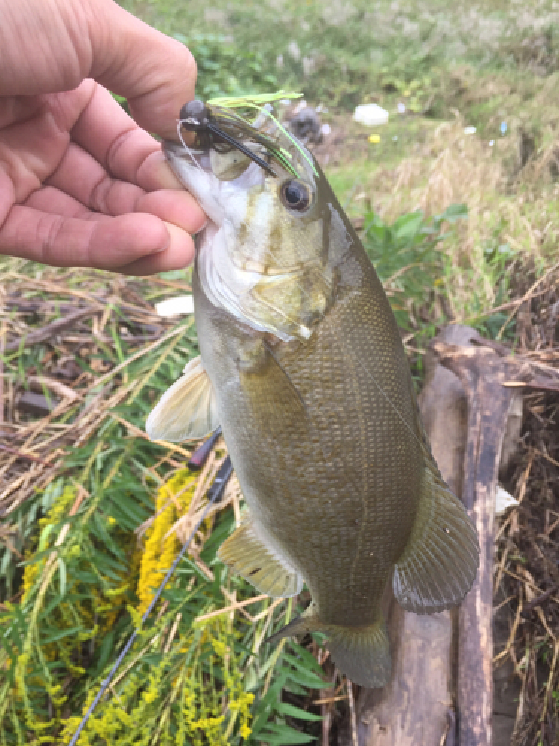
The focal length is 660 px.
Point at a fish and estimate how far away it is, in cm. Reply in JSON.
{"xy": [307, 397], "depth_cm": 26.0}
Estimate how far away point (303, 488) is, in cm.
27.0
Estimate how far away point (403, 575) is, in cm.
29.2
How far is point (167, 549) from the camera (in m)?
0.38
